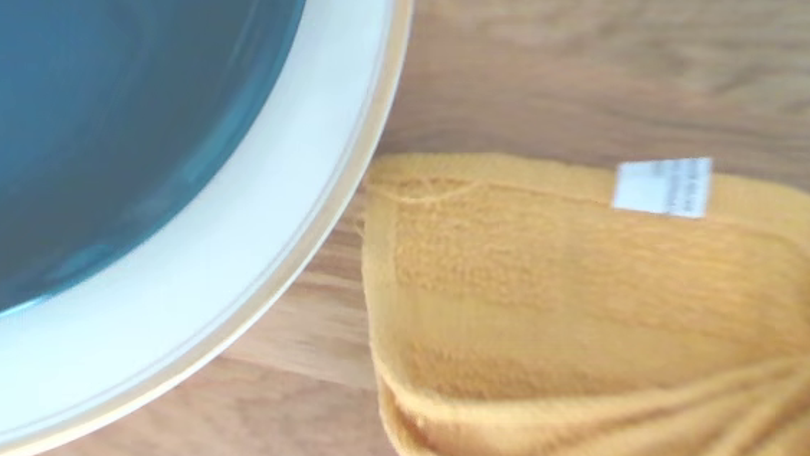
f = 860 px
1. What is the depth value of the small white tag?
23.8 cm
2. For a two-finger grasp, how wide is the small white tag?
1.5 cm
